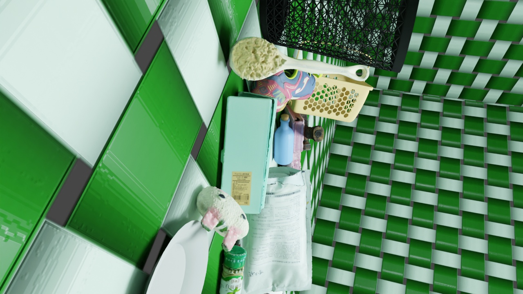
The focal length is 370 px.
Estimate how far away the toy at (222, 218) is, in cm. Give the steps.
Endpoints: (199, 191), (242, 238)
Real size ≈ 8.7 cm
Apparent size = sqrt((242 - 199)^2 + (238 - 191)^2) = 64 px
Depth = focal length * real size / apparent size = 370 * 8.7 / 64 = 50.3 cm
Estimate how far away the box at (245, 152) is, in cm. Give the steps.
Endpoints: (258, 94), (246, 214)
Real size ≈ 18.4 cm
Apparent size = sqrt((258 - 246)^2 + (214 - 94)^2) = 121 px
Depth = focal length * real size / apparent size = 370 * 18.4 / 121 = 56.3 cm
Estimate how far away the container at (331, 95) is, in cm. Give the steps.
Endpoints: (290, 101), (358, 113)
Real size ≈ 16.7 cm
Apparent size = sqrt((358 - 290)^2 + (113 - 101)^2) = 69 px
Depth = focal length * real size / apparent size = 370 * 16.7 / 69 = 89.6 cm
